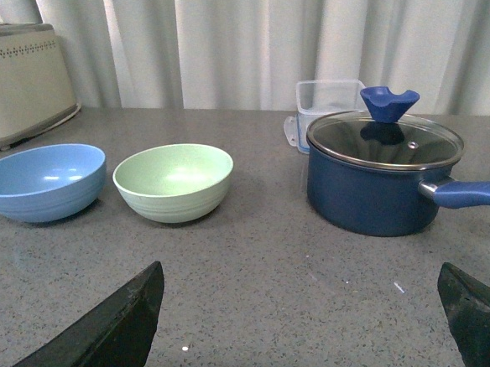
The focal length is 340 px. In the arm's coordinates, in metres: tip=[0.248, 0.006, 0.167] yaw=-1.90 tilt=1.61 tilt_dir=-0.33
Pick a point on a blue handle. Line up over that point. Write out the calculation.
Blue handle: at (454, 195)
Where the gripper would land: below the picture
Offset right in the picture: about 0.153 m
Offset up in the picture: about 0.181 m
Picture right, in the arm's axes = (cos(yaw), sin(yaw)) = (cos(-1.90), sin(-1.90)) = (-0.323, -0.946)
Picture up, in the arm's axes = (-sin(yaw), cos(yaw)) = (0.946, -0.323)
Move = offset right * picture right + offset up * picture up = 0.153 * (-0.323, -0.946) + 0.181 * (0.946, -0.323) = (0.122, -0.203) m
New position = tip + move = (0.248, 0.006) + (0.122, -0.203) = (0.370, -0.197) m
Length of the move = sqrt(0.122^2 + (-0.203)^2) = 0.237 m
Lined up to begin with (within 0.02 m)? 0.237 >= 0.02, so no
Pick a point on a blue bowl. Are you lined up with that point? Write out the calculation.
Blue bowl: at (49, 196)
Where the gripper would land: below the picture
Offset right in the picture: about -0.237 m
Offset up in the picture: about 0.224 m
Picture right, in the arm's axes = (cos(yaw), sin(yaw)) = (cos(-1.90), sin(-1.90)) = (-0.323, -0.946)
Picture up, in the arm's axes = (-sin(yaw), cos(yaw)) = (0.946, -0.323)
Move = offset right * picture right + offset up * picture up = -0.237 * (-0.323, -0.946) + 0.224 * (0.946, -0.323) = (0.288, 0.152) m
New position = tip + move = (0.248, 0.006) + (0.288, 0.152) = (0.536, 0.158) m
Length of the move = sqrt(0.288^2 + 0.152^2) = 0.326 m
Lined up (within 0.02 m)? 0.326 >= 0.02, so no
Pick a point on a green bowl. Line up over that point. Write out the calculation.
Green bowl: at (172, 183)
Where the gripper would land: below the picture
Offset right in the picture: about -0.138 m
Offset up in the picture: about 0.316 m
Picture right, in the arm's axes = (cos(yaw), sin(yaw)) = (cos(-1.90), sin(-1.90)) = (-0.323, -0.946)
Picture up, in the arm's axes = (-sin(yaw), cos(yaw)) = (0.946, -0.323)
Move = offset right * picture right + offset up * picture up = -0.138 * (-0.323, -0.946) + 0.316 * (0.946, -0.323) = (0.344, 0.028) m
New position = tip + move = (0.248, 0.006) + (0.344, 0.028) = (0.592, 0.034) m
Length of the move = sqrt(0.344^2 + 0.028^2) = 0.345 m
Lined up to begin with (within 0.02 m)? 0.345 >= 0.02, so no
